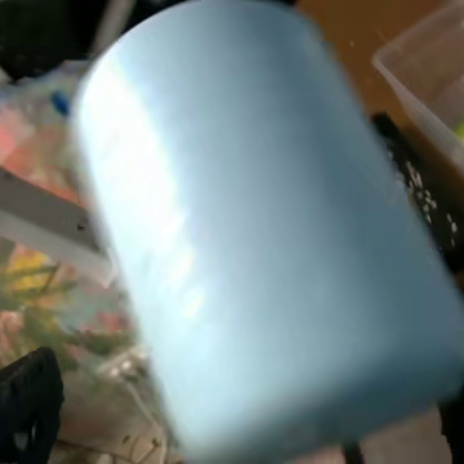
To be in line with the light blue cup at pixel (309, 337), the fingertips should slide 1.1 centimeters right.
